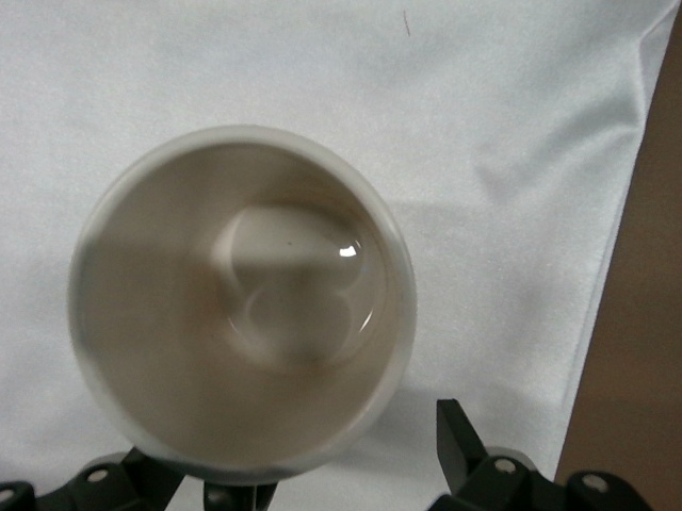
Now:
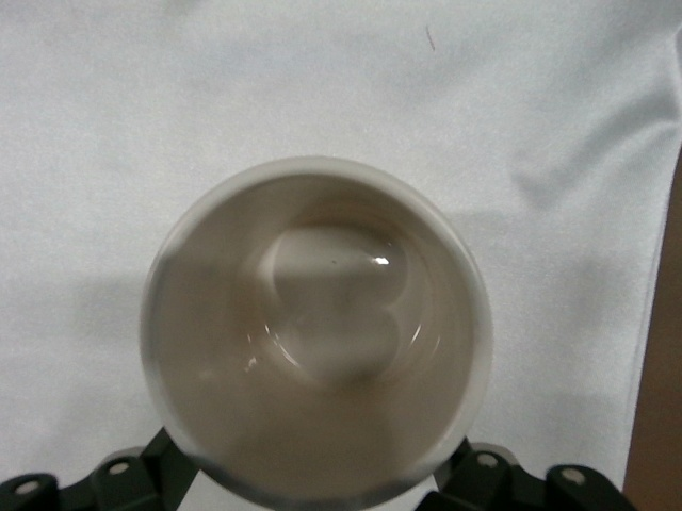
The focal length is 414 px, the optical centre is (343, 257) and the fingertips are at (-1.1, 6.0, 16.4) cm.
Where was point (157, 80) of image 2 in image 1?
[129, 40]
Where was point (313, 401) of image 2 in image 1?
[263, 380]
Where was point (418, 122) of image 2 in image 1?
[387, 107]
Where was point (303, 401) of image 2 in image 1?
[252, 380]
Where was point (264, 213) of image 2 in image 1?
[217, 185]
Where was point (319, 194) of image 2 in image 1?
[277, 167]
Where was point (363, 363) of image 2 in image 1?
[314, 345]
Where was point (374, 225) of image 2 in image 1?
[334, 209]
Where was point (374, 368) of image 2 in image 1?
[324, 351]
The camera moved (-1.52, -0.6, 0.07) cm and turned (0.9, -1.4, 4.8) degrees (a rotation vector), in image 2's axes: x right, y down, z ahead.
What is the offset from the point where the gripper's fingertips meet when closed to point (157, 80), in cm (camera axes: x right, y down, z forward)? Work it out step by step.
Match in image 1: (129, 40)
Lens distortion: small
Corrected for the turn = (129, 40) rotated by (-0.9, 1.4, -4.8) degrees = (127, 69)
Shift in x = 127 - 157 = -30 px
Pixels from centre = 127 - 343 = -216 px
Depth = (focal length × move right - pixels from centre × move ahead) / shift = (414 × (-1.52) - (-216) × 0.07) / (-30) = (-629.28 - (-15.12)) / (-30) = -614.16 / (-30) = 20.5 cm
Right of the camera ≈ -9.3 cm
Down from the camera ≈ -8.9 cm
Offset = (right, down, depth) - fingertips = (-9.3, -8.9, 20.5) - (-1.1, 6.0, 16.4) = (-8.2, -14.9, 4.1) cm
If I closed now, would that point be between the fingertips? no
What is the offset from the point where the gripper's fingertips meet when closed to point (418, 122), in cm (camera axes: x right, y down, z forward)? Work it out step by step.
Match in image 1: (387, 107)
Lens distortion: small
Corrected for the turn = (387, 107) rotated by (-0.9, 1.4, -4.8) degrees = (385, 110)
Shift in x = 385 - 418 = -33 px
Pixels from centre = 385 - 343 = 42 px
Depth = (focal length × move right - pixels from centre × move ahead) / shift = (414 × (-1.52) - 42 × 0.07) / (-33) = (-629.28 - 2.94) / (-33) = -632.22 / (-33) = 19.2 cm
Right of the camera = (x - centre x) × depth / focal length = (418 - 343) × 19.2 / 414 = 3.5 cm
Down from the camera = (y - centre y) × depth / focal length = (122 - 257) × 19.2 / 414 = -6.3 cm
Offset = (right, down, depth) - fingertips = (3.5, -6.3, 19.2) - (-1.1, 6.0, 16.4) = (4.6, -12.3, 2.8) cm
If I closed now, would that point be between the fingertips? no
